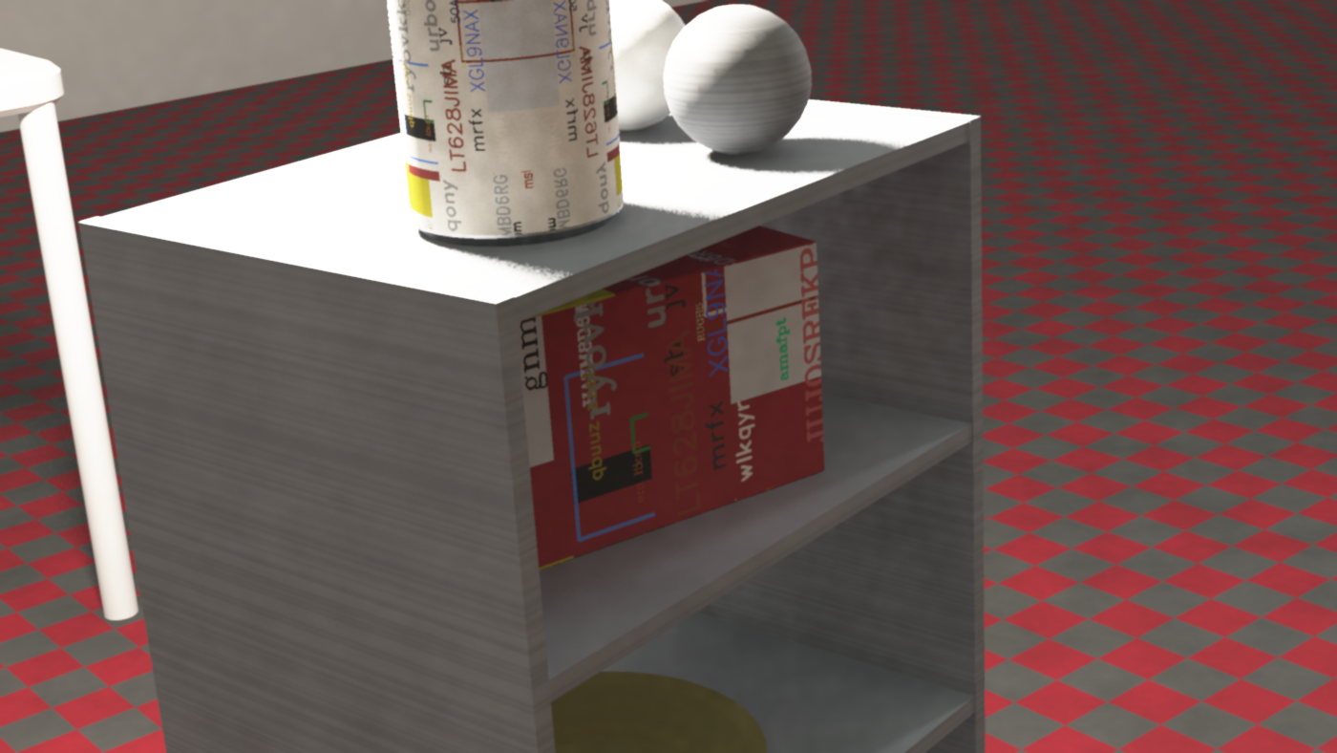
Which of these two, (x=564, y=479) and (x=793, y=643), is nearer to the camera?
(x=564, y=479)

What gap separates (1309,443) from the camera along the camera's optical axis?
182.8 centimetres

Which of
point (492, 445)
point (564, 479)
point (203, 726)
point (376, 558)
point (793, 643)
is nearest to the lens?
point (492, 445)

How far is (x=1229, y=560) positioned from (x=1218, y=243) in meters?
0.957

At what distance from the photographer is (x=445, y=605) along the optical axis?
64.3 centimetres

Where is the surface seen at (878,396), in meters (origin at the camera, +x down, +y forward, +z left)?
(0.009, 0.856, -0.092)

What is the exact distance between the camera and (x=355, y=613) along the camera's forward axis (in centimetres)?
67.6

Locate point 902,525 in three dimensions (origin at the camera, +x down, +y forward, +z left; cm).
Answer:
(6.6, 86.8, -10.5)

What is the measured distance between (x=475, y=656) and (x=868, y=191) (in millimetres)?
292

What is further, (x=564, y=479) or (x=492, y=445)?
(x=564, y=479)

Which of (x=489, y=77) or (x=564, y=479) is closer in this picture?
(x=489, y=77)

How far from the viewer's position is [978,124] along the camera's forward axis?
2.592 feet

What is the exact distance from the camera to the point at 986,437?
1894 millimetres

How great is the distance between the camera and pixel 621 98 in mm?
780

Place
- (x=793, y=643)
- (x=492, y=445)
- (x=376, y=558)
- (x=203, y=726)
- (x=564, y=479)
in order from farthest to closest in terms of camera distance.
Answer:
(x=793, y=643), (x=203, y=726), (x=564, y=479), (x=376, y=558), (x=492, y=445)

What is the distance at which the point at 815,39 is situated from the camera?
406.3cm

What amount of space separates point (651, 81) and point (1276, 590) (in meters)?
0.956

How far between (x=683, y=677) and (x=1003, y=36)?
3.239 metres

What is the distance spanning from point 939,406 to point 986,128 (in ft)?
7.903

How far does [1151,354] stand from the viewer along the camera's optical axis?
82.37 inches

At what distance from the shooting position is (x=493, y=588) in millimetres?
625

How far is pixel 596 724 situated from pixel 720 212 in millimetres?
280

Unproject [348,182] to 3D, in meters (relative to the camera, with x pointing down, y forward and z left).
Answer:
(-0.074, 0.748, 0.123)
